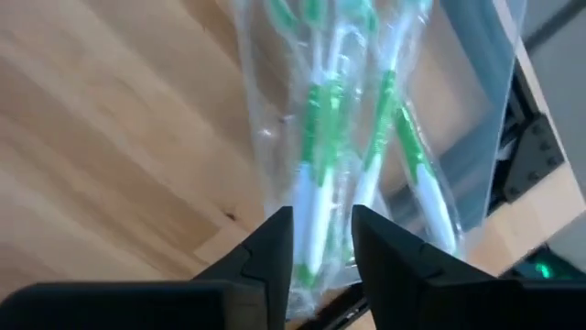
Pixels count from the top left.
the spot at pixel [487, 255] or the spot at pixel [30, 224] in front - The spot at pixel [30, 224].
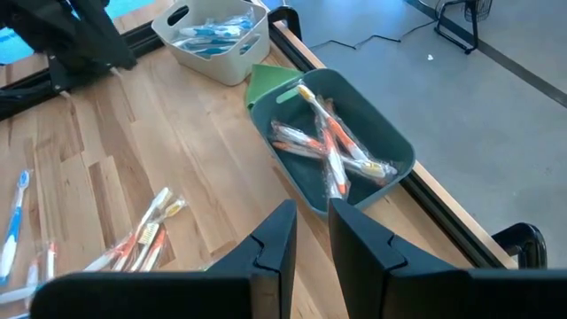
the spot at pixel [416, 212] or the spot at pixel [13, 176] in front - The spot at pixel [416, 212].
